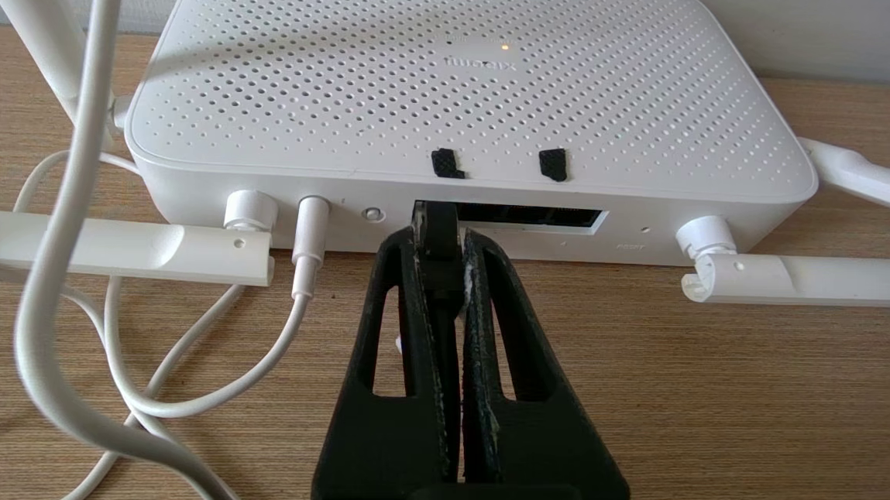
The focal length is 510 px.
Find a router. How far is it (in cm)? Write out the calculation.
Pixel: (554, 105)
Opposite edges: (131, 102), (789, 129)
Apparent size = √((789 - 131)² + (129 - 102)²) = 659 px
True size ≈ 20.0 cm
Depth = focal length · true size / apparent size = 510 · 20.0 / 659 = 15.5 cm
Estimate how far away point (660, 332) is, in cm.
14.9
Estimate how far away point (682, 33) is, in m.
0.184
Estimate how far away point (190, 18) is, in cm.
16.1
